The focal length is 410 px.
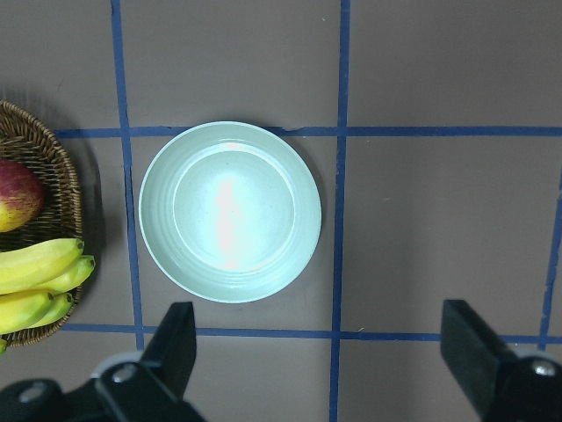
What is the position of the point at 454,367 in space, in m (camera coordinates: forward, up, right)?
(0.134, -0.051, 0.054)

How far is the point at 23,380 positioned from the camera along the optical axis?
0.520m

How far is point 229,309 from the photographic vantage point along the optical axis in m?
0.484

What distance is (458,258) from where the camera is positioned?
17.93 inches

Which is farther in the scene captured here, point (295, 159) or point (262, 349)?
point (262, 349)

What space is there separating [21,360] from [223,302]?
273mm

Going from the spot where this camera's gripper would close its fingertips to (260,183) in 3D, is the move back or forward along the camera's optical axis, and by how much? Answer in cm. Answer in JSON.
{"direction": "forward", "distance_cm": 28.8}

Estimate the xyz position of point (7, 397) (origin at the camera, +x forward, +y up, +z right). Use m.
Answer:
(0.092, -0.042, -0.063)

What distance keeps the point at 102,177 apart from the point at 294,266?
238 millimetres

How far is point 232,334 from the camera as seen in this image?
1.609 feet

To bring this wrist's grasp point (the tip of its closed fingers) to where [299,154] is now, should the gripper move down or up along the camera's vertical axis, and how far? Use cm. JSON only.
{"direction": "up", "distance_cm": 9.9}

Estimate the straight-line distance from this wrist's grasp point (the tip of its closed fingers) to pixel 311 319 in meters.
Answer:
0.334

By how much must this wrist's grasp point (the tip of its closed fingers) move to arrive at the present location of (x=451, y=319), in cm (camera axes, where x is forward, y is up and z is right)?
(-2.3, 0.2, 4.3)

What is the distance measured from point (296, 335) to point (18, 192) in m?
0.333

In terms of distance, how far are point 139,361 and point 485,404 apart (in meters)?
0.090

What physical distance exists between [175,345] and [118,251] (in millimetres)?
393

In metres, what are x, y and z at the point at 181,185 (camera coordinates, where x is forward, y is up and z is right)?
(0.450, 0.027, -0.117)

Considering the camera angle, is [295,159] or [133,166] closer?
[295,159]

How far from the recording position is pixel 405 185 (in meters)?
0.444

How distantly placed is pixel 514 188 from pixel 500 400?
1.356 ft

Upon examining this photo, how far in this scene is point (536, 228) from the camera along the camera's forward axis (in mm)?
445

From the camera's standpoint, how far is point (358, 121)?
43.4cm

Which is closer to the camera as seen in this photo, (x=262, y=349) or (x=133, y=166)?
(x=133, y=166)

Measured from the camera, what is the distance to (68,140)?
17.93 inches

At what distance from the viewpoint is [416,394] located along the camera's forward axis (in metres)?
0.490
